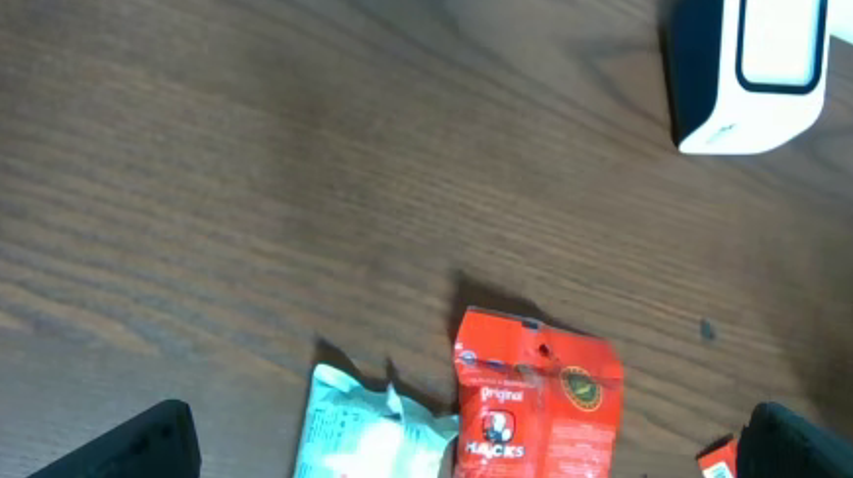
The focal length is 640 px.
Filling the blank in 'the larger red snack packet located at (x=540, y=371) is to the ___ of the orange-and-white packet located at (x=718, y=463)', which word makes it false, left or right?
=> right
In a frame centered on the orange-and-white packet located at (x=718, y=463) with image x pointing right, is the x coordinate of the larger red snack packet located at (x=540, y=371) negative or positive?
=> negative
